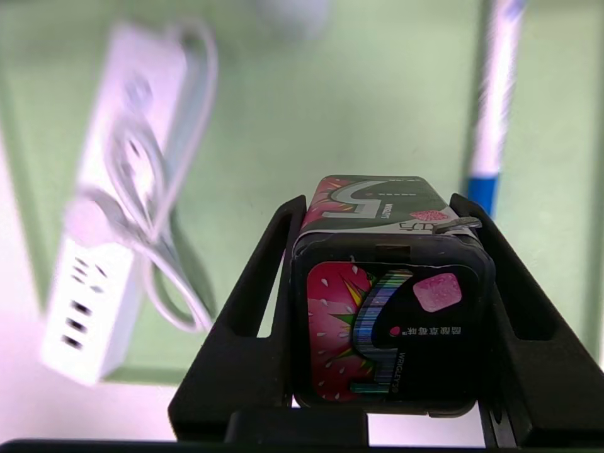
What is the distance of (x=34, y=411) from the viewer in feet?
1.199

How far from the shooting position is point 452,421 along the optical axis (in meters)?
0.269

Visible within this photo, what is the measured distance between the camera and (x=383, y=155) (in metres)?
0.255

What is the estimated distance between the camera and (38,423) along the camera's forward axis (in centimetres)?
36.7

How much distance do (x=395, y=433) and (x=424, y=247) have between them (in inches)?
9.38

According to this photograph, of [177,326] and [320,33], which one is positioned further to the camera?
[177,326]

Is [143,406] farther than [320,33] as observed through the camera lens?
Yes

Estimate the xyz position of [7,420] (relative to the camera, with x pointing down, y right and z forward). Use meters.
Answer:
(0.168, -0.253, 0.375)

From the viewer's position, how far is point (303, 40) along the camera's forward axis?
10.19 inches

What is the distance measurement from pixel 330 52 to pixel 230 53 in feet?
0.217

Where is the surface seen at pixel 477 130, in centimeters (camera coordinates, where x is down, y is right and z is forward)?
(-5.8, 10.5, 23.6)

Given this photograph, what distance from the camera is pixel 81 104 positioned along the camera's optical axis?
1.009 ft

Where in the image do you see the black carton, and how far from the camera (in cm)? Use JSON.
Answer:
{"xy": [384, 314], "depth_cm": 9.7}

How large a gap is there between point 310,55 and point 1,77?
235 millimetres

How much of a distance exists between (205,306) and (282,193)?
101 millimetres

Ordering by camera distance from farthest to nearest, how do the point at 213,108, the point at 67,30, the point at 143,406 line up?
the point at 143,406
the point at 67,30
the point at 213,108

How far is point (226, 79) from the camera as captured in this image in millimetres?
276

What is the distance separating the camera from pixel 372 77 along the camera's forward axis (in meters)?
0.251
